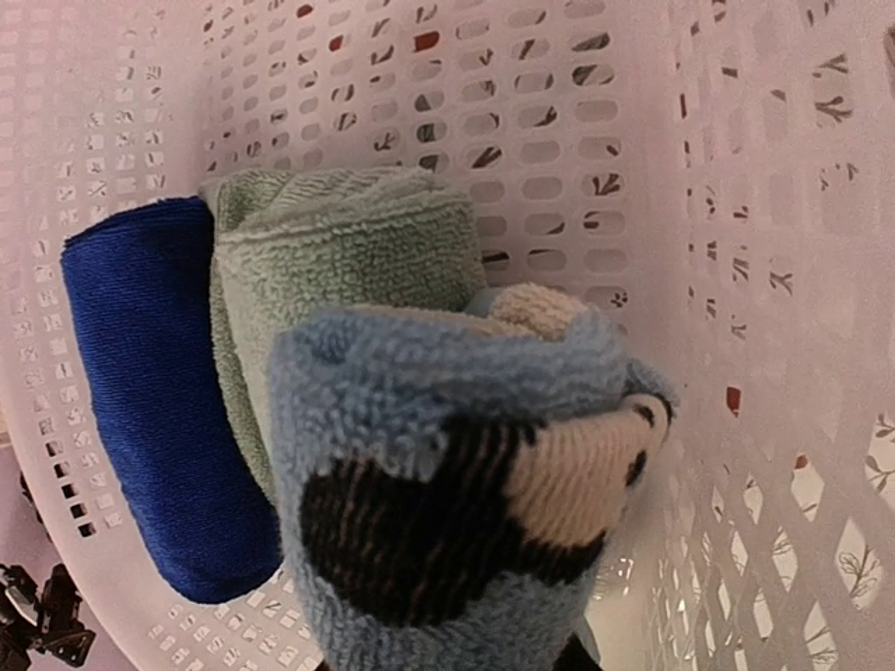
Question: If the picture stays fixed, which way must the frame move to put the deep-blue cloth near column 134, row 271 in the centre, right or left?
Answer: left

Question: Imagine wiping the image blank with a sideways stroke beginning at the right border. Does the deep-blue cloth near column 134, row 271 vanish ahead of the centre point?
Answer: no

